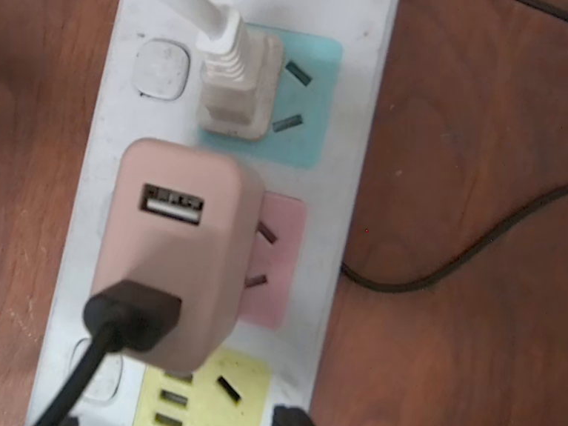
how far away is the spot at pixel (101,125) from the camera in this shot
Answer: 136 mm
Measure how far the spot at pixel (421,148) and the spot at pixel (101,125) are from each other.
Answer: 101 mm
For this photo, is the spot at pixel (80,109) or the spot at pixel (386,37) closer to the camera?
Answer: the spot at pixel (386,37)
Taking depth into account, what's the distance between the spot at pixel (169,82) and the spot at pixel (386,37)?
Answer: 60 mm
How far is the spot at pixel (479,84) located from the spot at pixel (543,78)?
Answer: 19 mm
